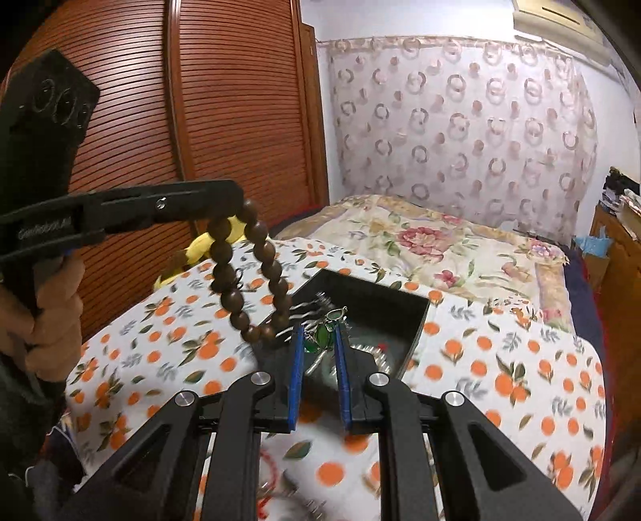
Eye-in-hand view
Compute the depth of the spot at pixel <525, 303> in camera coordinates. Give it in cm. ~50.2 centimeters
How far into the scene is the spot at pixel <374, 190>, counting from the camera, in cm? ~212.8 centimeters
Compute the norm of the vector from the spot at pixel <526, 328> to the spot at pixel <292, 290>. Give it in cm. ~33.3 centimeters
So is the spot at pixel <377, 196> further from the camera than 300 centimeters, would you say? No
